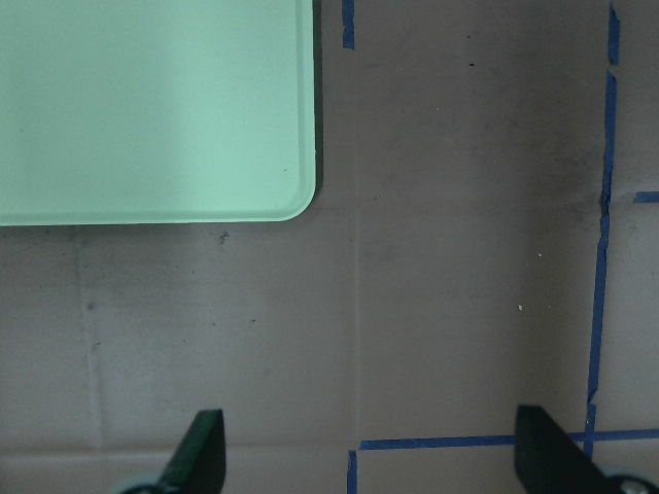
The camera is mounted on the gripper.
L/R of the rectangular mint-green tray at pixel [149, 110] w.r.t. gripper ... Left
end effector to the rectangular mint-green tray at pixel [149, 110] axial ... 10.8 in
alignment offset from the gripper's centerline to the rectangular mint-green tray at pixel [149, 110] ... Left: 6.7 in, then up: 5.8 in
